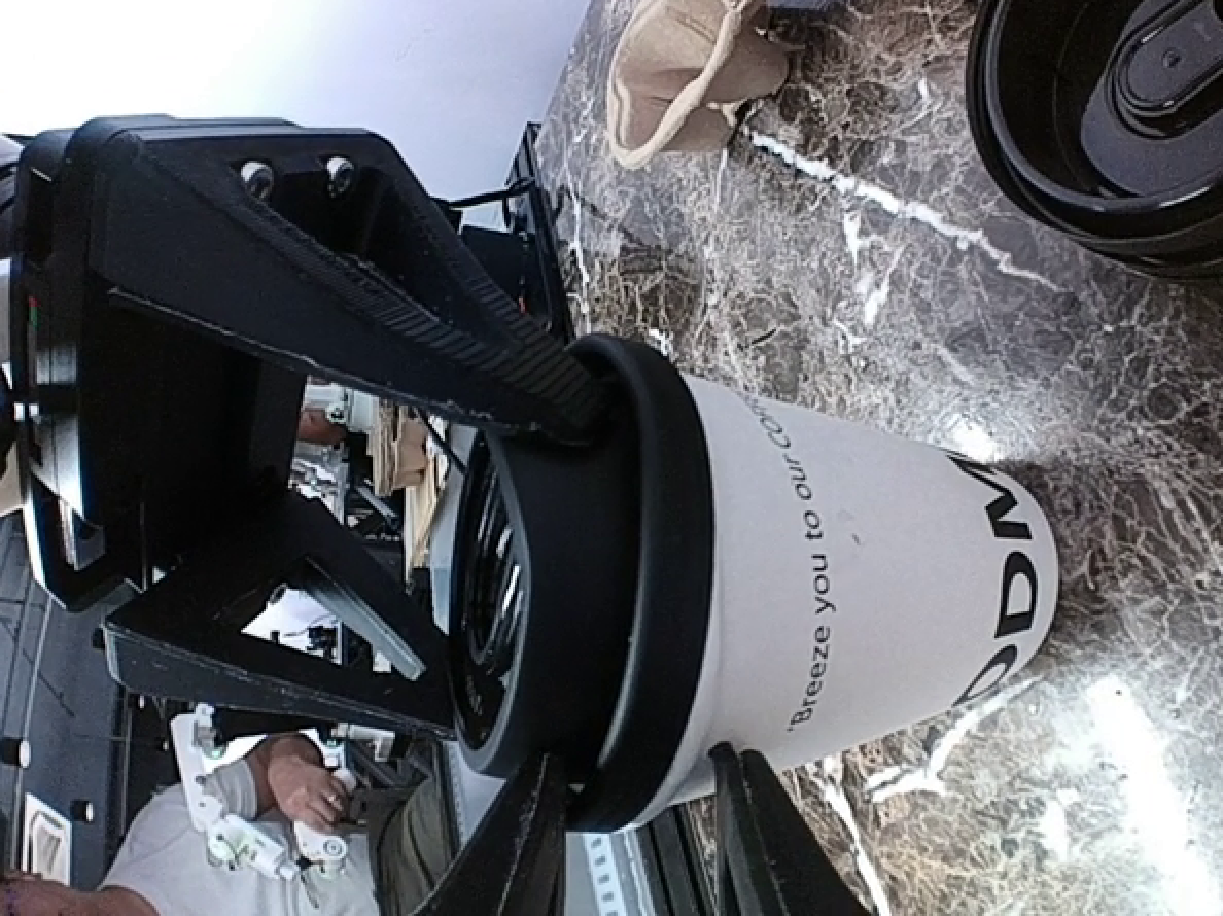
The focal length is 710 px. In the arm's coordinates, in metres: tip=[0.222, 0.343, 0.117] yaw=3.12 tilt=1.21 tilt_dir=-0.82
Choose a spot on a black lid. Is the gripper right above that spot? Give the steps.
Black lid: pixel (1145, 60)
Going straight down, the gripper lands at: (660, 778)
Offset right in the image ~ 0.070 m
Offset up in the image ~ 0.122 m
Image right, in the arm's axes = (cos(yaw), sin(yaw)) = (cos(3.12), sin(3.12)) = (-1.000, 0.022)
Image up, in the arm's axes = (-sin(yaw), cos(yaw)) = (-0.022, -1.000)
Move = offset right * image right + offset up * image up = 0.070 * (-1.000, 0.022) + 0.122 * (-0.022, -1.000) = (-0.073, -0.120) m
Target = tip + move = (0.222, 0.343) + (-0.073, -0.120) = (0.149, 0.223) m
Distance to move = sqrt((-0.073)**2 + (-0.120)**2) = 0.140 m
Lined up (within 0.02 m)? 0.140 >= 0.02, so no
